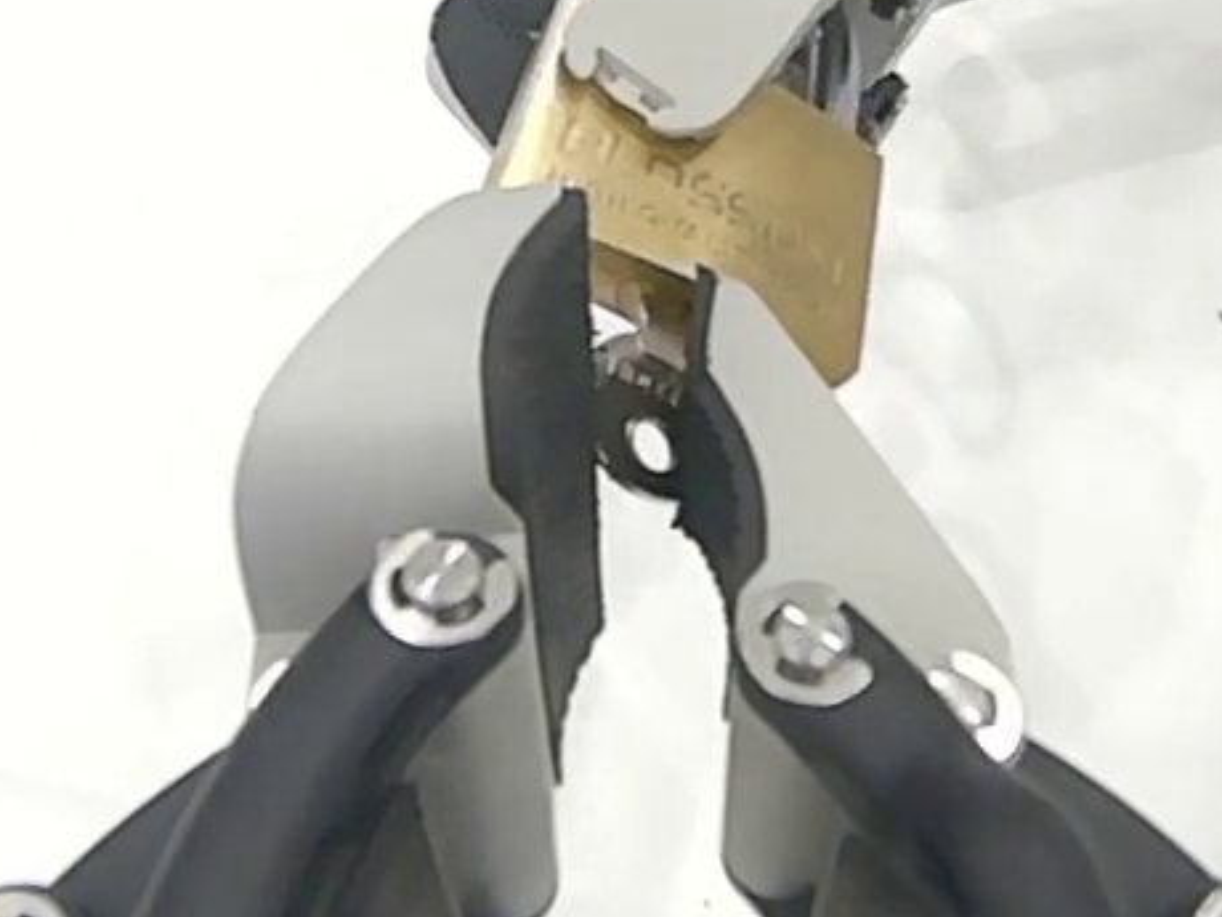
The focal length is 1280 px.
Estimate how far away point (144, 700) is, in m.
0.260
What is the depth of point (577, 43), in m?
0.135
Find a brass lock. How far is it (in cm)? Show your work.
Location: (774, 198)
Opposite edges: (505, 132), (866, 281)
Apparent size = √((866 - 505)² + (281 - 132)²) = 391 px
True size ≈ 4.4 cm
Distance = focal length × true size / apparent size = 1280 × 4.4 / 391 = 14.4 cm
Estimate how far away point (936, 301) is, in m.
0.358
